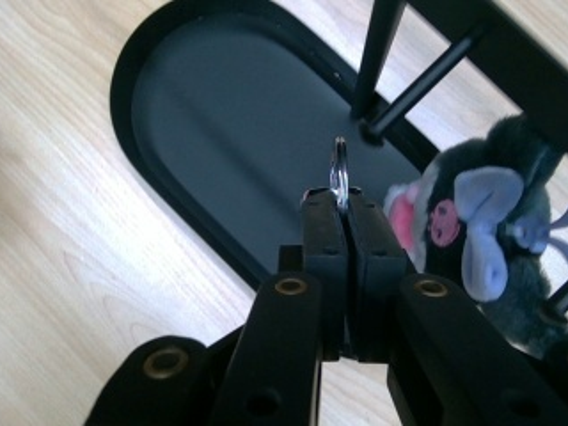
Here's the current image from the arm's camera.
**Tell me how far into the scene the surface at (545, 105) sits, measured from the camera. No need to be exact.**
Measured from the camera, the surface at (545, 105) is 10 centimetres away.

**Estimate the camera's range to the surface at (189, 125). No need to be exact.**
In camera coordinates, the surface at (189, 125) has a depth of 29 centimetres.

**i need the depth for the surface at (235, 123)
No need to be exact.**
The surface at (235, 123) has a depth from the camera of 29 centimetres.

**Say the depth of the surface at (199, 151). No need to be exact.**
In camera coordinates, the surface at (199, 151) has a depth of 29 centimetres.

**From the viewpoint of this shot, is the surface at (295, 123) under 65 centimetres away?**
Yes.

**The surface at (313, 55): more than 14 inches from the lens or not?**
No.

